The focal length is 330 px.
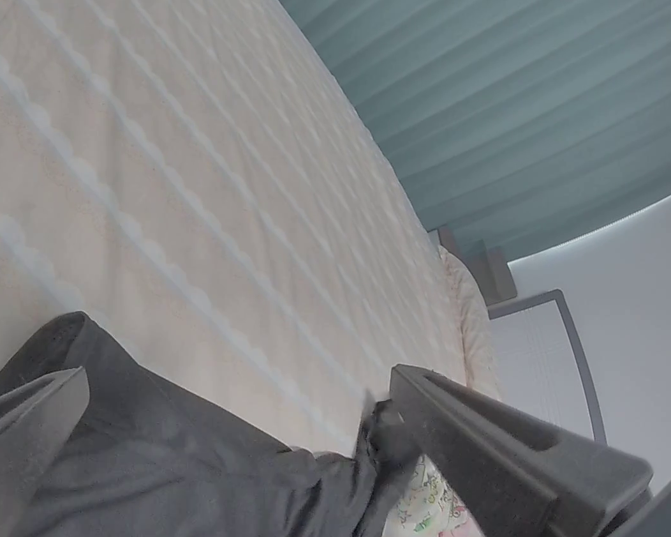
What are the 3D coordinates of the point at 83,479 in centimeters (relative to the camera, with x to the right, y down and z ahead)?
(-13.6, 13.4, 14.4)

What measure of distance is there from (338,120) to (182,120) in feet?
1.887

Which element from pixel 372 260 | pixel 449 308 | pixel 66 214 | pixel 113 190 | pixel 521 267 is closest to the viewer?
pixel 66 214

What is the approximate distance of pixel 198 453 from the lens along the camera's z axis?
0.215 metres

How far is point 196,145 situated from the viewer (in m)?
0.312

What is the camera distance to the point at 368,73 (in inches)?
49.21

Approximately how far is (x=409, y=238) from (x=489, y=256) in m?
1.006

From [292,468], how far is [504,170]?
5.209 feet

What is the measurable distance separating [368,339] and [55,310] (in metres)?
0.464

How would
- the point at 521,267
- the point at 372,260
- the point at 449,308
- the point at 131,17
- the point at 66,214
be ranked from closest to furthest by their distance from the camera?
the point at 66,214, the point at 131,17, the point at 372,260, the point at 449,308, the point at 521,267

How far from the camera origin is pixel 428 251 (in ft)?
3.939

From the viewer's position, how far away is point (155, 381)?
0.204 metres

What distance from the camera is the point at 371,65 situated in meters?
1.227

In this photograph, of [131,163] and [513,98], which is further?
[513,98]

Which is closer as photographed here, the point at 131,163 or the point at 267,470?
the point at 131,163

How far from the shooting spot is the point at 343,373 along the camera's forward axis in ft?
1.478

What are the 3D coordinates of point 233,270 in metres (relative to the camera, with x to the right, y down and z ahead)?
(-0.098, 0.003, 0.315)

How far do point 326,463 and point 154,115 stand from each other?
0.409 m

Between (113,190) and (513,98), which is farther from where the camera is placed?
(513,98)

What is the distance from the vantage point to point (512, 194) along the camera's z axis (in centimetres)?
158.3

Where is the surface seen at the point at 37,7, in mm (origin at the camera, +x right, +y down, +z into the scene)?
(-252, -230, 154)

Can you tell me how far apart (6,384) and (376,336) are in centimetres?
52.6

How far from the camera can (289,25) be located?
78.4cm
